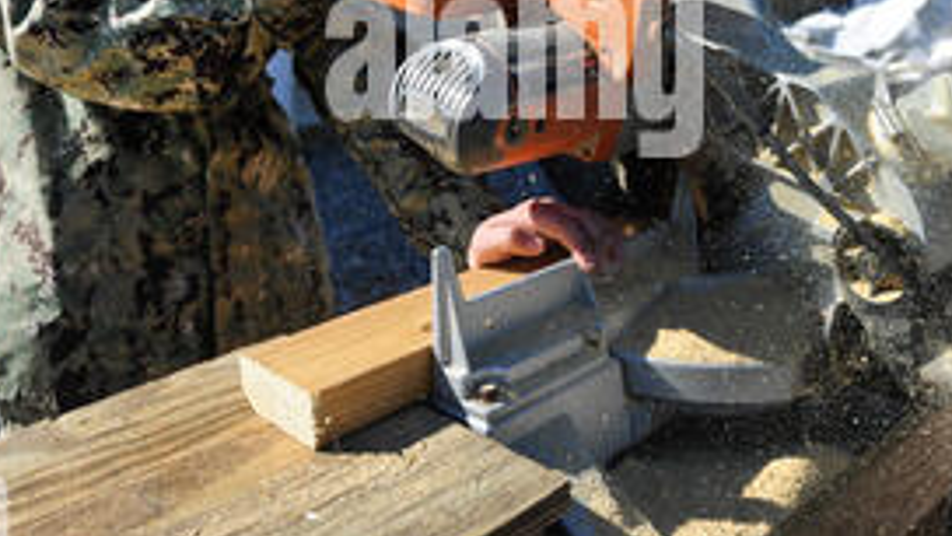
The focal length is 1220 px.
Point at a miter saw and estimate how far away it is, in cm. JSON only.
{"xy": [694, 176], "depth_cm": 125.2}
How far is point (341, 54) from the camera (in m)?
1.477
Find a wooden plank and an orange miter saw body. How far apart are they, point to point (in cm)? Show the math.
Wooden plank: pixel (351, 366), depth: about 98.4 cm
Orange miter saw body: pixel (519, 43), depth: about 102.2 cm
Difference across the image: about 29.5 cm
Depth difference = 102.2 - 98.4 = 3.8 cm
Distance = sqrt(difference across the image^2 + depth difference^2) = sqrt(29.5^2 + 3.8^2) = 29.7 cm
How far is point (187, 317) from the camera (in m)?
1.509
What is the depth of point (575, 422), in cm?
105.0
